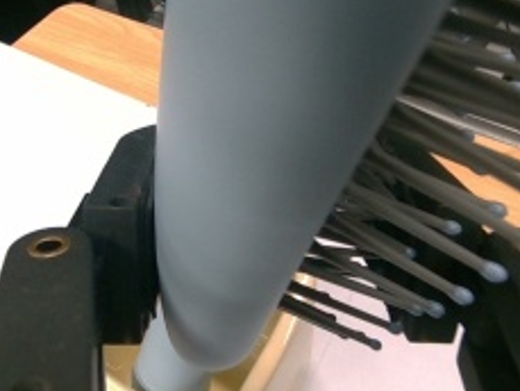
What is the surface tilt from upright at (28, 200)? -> Approximately 90 degrees
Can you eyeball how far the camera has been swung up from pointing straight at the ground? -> Approximately 34 degrees
